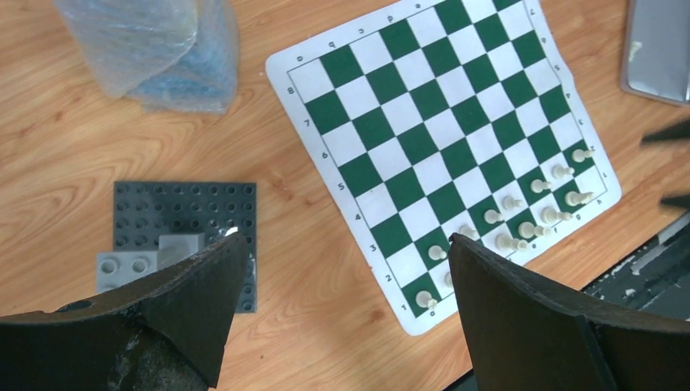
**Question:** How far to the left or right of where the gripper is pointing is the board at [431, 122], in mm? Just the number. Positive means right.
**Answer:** 91

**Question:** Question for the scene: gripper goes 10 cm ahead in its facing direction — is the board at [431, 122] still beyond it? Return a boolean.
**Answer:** True

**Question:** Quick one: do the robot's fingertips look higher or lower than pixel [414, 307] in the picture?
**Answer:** Higher

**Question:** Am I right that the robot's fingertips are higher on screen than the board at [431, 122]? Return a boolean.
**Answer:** False

